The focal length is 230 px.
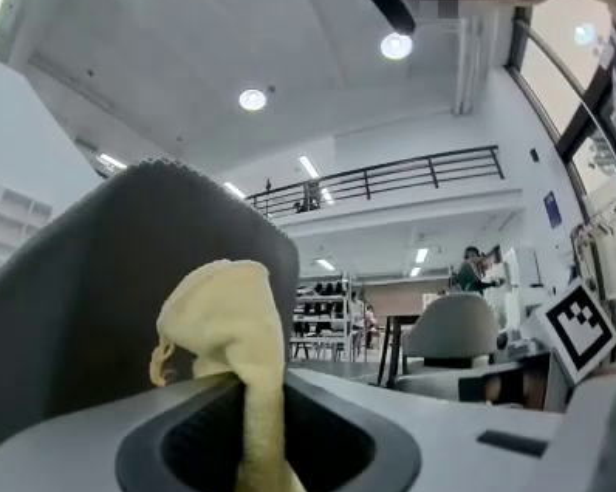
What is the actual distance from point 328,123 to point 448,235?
4099mm

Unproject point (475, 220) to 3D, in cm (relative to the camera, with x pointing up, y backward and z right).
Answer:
(52.6, -434.7, 335.5)

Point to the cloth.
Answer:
(231, 331)

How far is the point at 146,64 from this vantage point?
3.899 meters

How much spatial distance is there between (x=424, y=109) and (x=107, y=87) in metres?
7.891

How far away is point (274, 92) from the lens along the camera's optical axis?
17.574 feet

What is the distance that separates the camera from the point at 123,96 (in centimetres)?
450.2

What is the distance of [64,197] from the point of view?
7.401 feet

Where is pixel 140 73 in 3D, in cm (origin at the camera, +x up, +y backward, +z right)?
(434.6, -406.4, -383.6)

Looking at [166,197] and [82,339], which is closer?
[82,339]

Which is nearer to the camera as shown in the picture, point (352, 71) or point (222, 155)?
point (352, 71)

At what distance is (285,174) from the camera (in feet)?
26.368

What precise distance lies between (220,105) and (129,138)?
3.444 meters

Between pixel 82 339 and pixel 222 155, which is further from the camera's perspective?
pixel 222 155

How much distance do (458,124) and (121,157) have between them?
10.212 metres

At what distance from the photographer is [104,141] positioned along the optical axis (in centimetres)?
569.3

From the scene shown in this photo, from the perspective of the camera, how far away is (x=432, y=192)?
416.5 cm

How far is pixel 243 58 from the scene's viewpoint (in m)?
4.386
